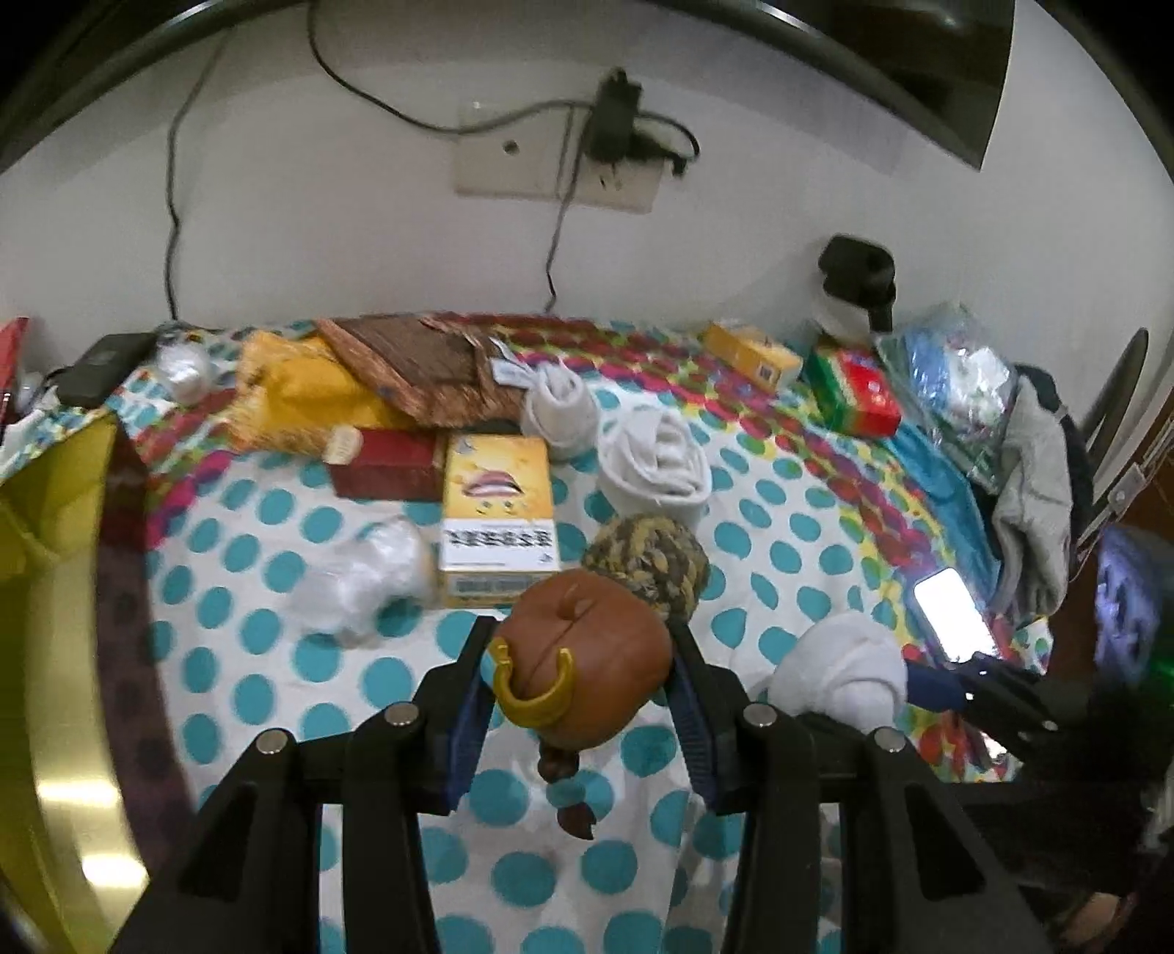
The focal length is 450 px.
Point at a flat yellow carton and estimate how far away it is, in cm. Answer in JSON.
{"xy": [500, 525], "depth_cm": 20.0}
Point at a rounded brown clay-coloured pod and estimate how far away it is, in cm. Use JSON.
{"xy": [588, 654], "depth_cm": 8.6}
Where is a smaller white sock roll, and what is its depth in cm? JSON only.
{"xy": [558, 412], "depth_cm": 22.2}
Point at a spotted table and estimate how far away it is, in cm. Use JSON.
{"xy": [800, 544], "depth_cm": 26.4}
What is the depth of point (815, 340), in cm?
46.4
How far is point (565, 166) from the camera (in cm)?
29.3
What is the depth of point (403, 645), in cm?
18.4
